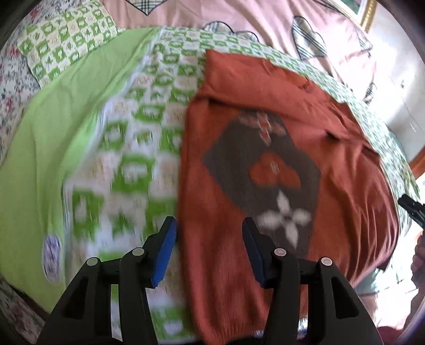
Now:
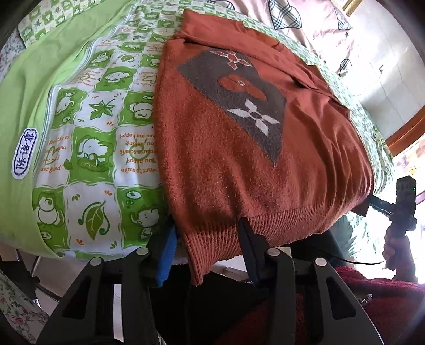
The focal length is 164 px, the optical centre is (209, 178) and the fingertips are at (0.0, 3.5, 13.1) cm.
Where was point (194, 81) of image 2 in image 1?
[222, 180]
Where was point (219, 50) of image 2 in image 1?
[249, 113]
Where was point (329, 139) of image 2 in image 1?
[359, 207]
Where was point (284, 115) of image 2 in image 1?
[316, 202]
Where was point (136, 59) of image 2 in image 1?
[154, 137]
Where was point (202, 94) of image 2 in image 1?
[230, 202]
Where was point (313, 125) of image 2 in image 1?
[345, 201]
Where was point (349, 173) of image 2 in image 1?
[374, 240]
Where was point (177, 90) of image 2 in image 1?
[203, 202]
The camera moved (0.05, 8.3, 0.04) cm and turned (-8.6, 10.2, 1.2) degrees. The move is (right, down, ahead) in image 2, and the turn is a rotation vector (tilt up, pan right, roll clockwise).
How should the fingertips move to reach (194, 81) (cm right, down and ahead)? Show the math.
Match in image 1: (222, 180)
Lens distortion: too large to triangulate
Estimated depth: about 15.4 cm
Right of the camera: about -1.5 cm
Down from the camera: about -10.4 cm
Offset = (right, down, depth) - fingertips = (-1.5, -10.4, 15.4) - (0.0, 3.5, 13.1) = (-1.5, -13.9, 2.3) cm
Would the fingertips close on that exact spot? no
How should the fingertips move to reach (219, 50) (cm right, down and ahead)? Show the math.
Match in image 1: (249, 113)
Lens distortion: too large to triangulate
Estimated depth: about 20.1 cm
Right of the camera: about 1.6 cm
Down from the camera: about -20.3 cm
Offset = (right, down, depth) - fingertips = (1.6, -20.3, 20.1) - (0.0, 3.5, 13.1) = (1.6, -23.8, 7.0) cm
Would the fingertips close on that exact spot? no
